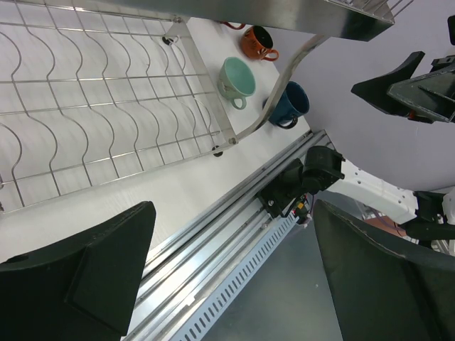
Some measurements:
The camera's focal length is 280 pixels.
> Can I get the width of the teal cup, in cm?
8.7 cm.
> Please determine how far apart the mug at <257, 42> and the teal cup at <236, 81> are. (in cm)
15.5 cm.
